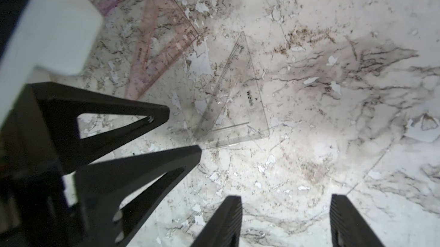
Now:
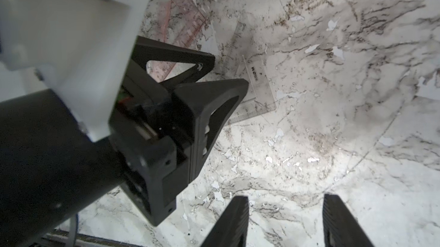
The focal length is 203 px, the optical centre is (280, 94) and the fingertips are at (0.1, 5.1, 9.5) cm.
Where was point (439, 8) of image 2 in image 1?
[430, 59]
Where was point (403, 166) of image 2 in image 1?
[387, 199]
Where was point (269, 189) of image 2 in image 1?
[256, 215]
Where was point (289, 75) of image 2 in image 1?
[285, 103]
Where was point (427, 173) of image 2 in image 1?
[408, 205]
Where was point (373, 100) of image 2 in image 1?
[365, 135]
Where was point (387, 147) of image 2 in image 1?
[375, 181]
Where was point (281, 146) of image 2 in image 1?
[272, 173]
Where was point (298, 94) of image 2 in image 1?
[293, 123]
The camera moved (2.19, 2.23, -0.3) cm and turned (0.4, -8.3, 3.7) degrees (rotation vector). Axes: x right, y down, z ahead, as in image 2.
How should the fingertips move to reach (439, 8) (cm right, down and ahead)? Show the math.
Match in image 1: (430, 59)
Lens distortion: small
Without the rotation = (430, 59) rotated by (-0.4, 8.3, -3.7) degrees = (478, 44)
Shift in x = 478 - 439 = 39 px
Pixels from centre = 478 - 280 = 198 px
Depth = (focal length · move right - pixels from centre · move ahead) / shift = (203 · 2.19 - 198 · (-0.3)) / 39 = (444.57 - (-59.4)) / 39 = 503.97 / 39 = 12.9 cm
Right of the camera ≈ 10.2 cm
Down from the camera ≈ -5.1 cm
From the fingertips = (right, down, depth) - fingertips = (10.2, -5.1, 12.9) - (0.1, 5.1, 9.5) = (10.1, -10.2, 3.4) cm
Between the fingers? no
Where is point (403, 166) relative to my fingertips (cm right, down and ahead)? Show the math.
Match in image 1: (387, 199)
Lens distortion: small, but non-square pixels can throw off triangulation
Depth ≈ 14.8 cm
Right of the camera ≈ 9.0 cm
Down from the camera ≈ 5.0 cm
From the fingertips = (right, down, depth) - fingertips = (9.0, 5.0, 14.8) - (0.1, 5.1, 9.5) = (8.9, -0.1, 5.3) cm
Between the fingers? no
